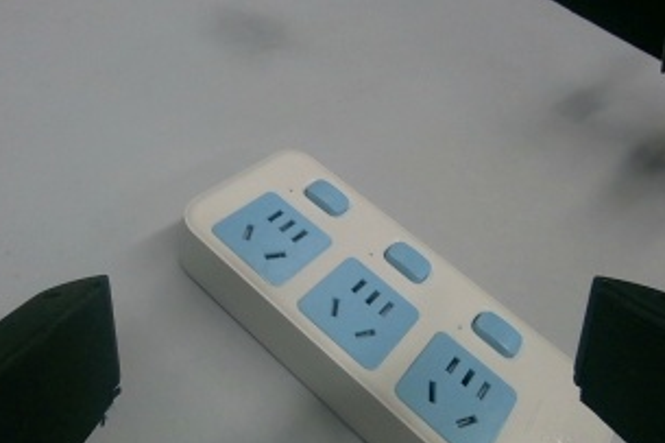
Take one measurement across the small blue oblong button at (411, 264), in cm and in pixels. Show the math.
Actual size ≈ 1.8 cm
Endpoints: (391, 247), (426, 276)
Size in the image = √((426 - 391)² + (276 - 247)²) = 45 px
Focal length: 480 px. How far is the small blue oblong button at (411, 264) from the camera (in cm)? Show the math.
Distance from the camera = focal length · actual size / size in the image = 480 · 1.8 / 45 = 19.2 cm
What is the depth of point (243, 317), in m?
0.179
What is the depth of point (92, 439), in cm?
14.9
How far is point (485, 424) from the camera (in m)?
0.151
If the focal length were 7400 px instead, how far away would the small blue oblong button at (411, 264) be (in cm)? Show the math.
Distance from the camera = focal length · actual size / size in the image = 7400 · 1.8 / 45 = 296.0 cm
